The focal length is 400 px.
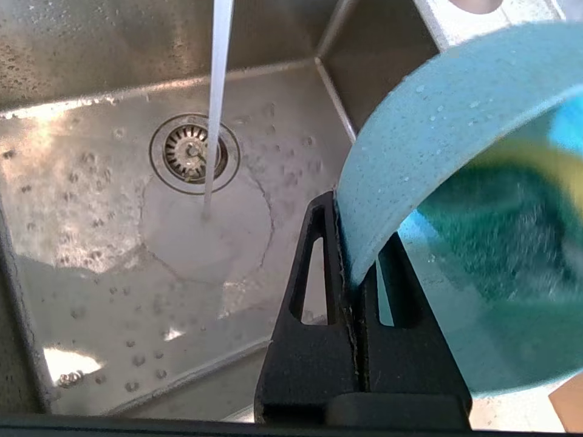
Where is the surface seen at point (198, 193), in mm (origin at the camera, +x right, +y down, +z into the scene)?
(-122, -32, 522)

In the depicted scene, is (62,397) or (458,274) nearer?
(458,274)

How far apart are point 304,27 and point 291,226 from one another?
11.14 inches

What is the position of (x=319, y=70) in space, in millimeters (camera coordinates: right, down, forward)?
(45, -232, 622)

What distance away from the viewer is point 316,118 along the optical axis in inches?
23.56

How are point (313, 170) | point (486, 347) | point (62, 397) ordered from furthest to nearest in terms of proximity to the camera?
point (313, 170) → point (62, 397) → point (486, 347)

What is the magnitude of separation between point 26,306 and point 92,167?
0.175 m

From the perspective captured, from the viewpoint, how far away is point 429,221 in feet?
0.541

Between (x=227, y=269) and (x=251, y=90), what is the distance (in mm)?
270

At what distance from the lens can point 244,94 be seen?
58.4 centimetres

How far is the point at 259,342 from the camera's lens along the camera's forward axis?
18.88 inches

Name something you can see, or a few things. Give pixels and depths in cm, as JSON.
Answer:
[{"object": "square brushed-steel sink", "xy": [97, 243], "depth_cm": 47.1}]

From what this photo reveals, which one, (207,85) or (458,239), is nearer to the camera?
(458,239)

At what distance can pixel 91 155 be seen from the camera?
49.9 centimetres

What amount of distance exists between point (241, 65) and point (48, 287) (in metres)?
0.385

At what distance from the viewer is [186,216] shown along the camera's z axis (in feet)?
1.668

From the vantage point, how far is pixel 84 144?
500mm

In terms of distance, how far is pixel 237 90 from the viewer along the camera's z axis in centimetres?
58.2
